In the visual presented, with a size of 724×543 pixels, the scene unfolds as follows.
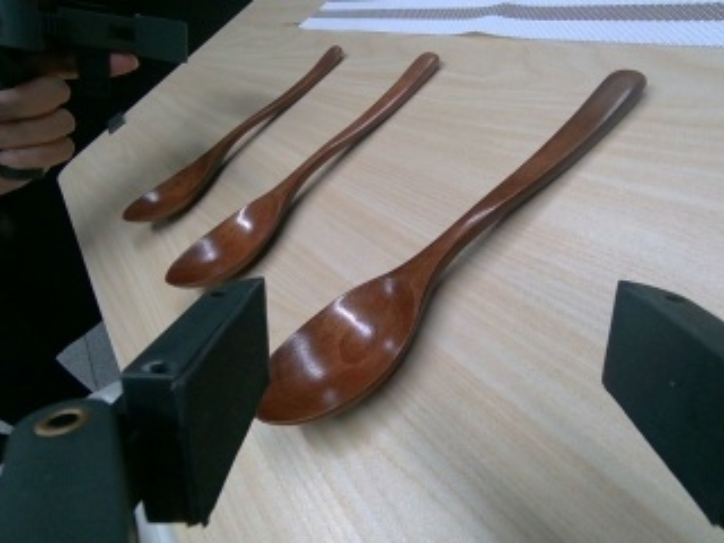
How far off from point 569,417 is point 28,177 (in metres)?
0.35

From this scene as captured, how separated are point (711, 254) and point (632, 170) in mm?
43

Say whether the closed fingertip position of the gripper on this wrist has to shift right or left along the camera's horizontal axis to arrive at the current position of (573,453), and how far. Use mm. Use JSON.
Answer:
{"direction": "right", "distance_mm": 38}

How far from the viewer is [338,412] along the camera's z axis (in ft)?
0.50

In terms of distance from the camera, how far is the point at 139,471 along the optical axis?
0.216 feet

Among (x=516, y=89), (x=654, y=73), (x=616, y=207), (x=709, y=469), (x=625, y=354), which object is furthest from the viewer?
(x=516, y=89)

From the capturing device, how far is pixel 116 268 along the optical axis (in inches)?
12.69

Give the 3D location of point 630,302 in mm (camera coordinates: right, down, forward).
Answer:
(49, 6, 87)

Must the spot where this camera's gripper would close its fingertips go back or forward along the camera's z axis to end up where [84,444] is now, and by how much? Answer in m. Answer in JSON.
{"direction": "back", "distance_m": 0.055}

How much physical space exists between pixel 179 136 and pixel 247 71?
0.08 m

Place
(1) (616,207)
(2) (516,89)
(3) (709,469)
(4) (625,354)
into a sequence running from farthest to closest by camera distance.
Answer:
(2) (516,89) → (1) (616,207) → (4) (625,354) → (3) (709,469)

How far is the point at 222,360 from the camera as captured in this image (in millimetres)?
76

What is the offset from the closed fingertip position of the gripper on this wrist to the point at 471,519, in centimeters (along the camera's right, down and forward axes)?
(1.3, 5.6, 1.1)

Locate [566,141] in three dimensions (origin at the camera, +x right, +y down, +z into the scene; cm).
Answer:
(7.5, -4.8, 17.6)

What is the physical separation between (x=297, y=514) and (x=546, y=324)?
3.70 inches

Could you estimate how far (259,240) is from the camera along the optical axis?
23.7cm

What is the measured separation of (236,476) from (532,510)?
3.95 inches

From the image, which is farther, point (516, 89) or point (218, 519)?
point (516, 89)

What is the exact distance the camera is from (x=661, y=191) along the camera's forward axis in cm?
15.0

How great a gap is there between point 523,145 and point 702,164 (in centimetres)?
6.5

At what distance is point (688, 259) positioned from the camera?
13.3 centimetres

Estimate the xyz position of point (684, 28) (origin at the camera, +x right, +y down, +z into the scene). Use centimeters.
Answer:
(12.9, -9.7, 18.8)

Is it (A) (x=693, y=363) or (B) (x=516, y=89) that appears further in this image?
(B) (x=516, y=89)

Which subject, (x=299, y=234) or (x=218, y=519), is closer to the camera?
(x=218, y=519)

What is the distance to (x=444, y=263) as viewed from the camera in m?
0.17

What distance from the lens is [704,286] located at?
0.413 ft

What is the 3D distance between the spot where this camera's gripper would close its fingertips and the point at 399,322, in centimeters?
4.8
